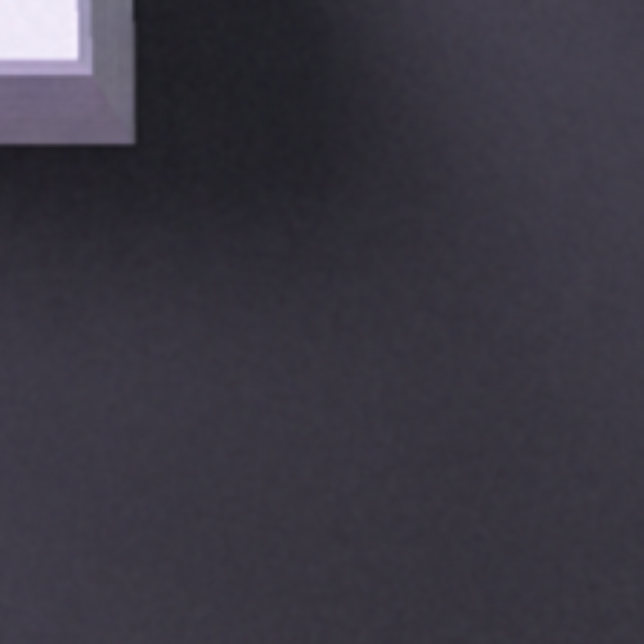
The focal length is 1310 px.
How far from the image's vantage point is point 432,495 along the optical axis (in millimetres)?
142

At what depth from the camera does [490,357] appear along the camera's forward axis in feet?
0.465

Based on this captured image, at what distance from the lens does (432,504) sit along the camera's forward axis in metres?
0.142

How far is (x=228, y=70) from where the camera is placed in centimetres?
13.9

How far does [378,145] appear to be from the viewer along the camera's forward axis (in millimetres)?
141

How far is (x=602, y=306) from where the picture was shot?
143 millimetres
